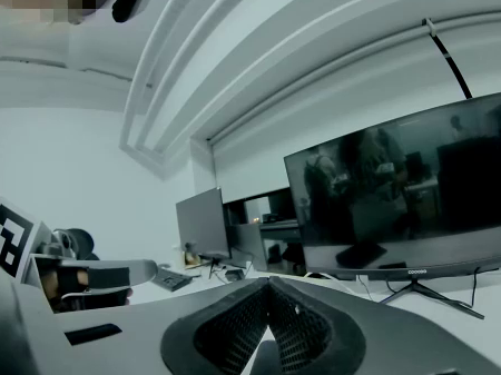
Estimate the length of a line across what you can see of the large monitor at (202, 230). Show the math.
True span ≈ 36.5 cm
Opposite edges: (197, 195), (206, 257)
Span in the image = √((206 - 197)² + (257 - 195)²) = 63 px
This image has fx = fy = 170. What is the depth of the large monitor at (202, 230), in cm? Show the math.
Distance = focal length × true span / span in the image = 170 × 36.5 / 63 = 98.5 cm
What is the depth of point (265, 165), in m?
1.094
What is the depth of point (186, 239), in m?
1.084
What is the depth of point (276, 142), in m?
1.023
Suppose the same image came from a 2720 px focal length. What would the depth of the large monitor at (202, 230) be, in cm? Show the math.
Distance = focal length × true span / span in the image = 2720 × 36.5 / 63 = 1575.9 cm
